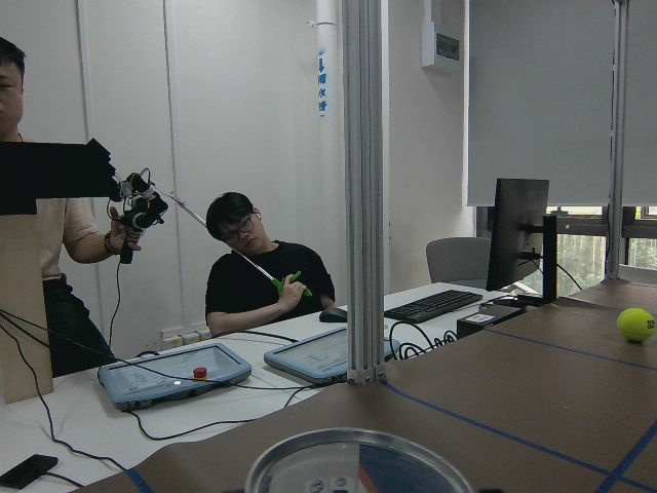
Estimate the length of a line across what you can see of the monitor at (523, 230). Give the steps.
Actual size ≈ 31.0 cm
Edge pixels: (521, 278), (527, 179)
Size in pixels = √((527 - 521)² + (278 - 179)²) = 99 px
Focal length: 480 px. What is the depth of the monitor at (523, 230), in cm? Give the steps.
Distance = focal length · actual size / size in pixels = 480 · 31.0 / 99 = 150.3 cm
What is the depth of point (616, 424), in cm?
65.3
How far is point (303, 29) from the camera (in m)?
3.050
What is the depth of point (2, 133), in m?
1.267
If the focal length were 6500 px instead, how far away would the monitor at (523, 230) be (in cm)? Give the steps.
Distance = focal length · actual size / size in pixels = 6500 · 31.0 / 99 = 2035.4 cm
